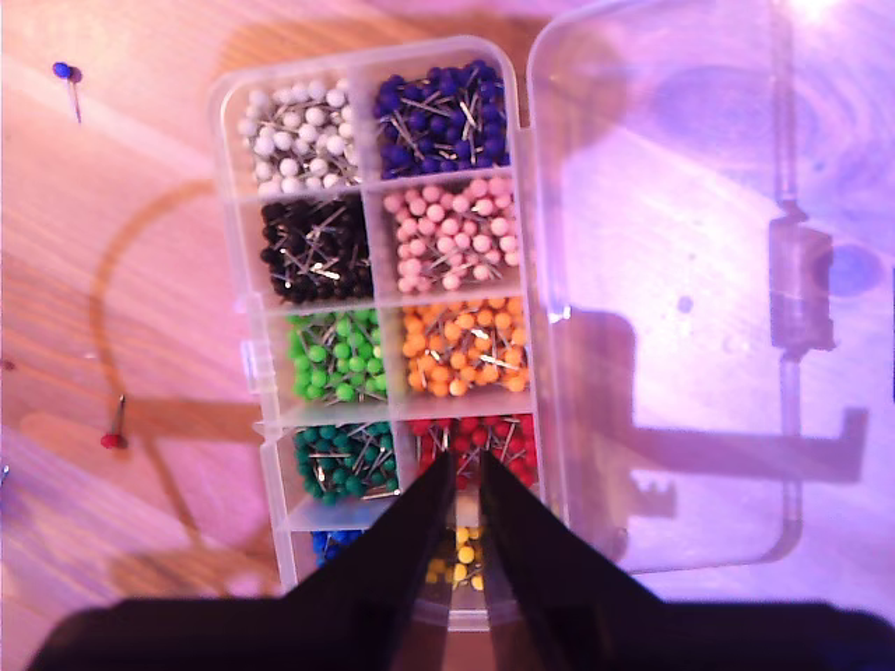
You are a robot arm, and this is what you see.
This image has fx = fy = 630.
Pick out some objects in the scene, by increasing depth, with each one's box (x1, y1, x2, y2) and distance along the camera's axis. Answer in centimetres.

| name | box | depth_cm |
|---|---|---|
| clear plastic organizer box | [211, 0, 799, 589] | 13.9 |
| yellow ball push pin | [457, 545, 475, 565] | 15.1 |
| dark green push pin | [345, 475, 366, 498] | 15.2 |
| white ball push pin | [53, 62, 81, 123] | 15.3 |
| red ball push pin | [101, 394, 126, 449] | 17.0 |

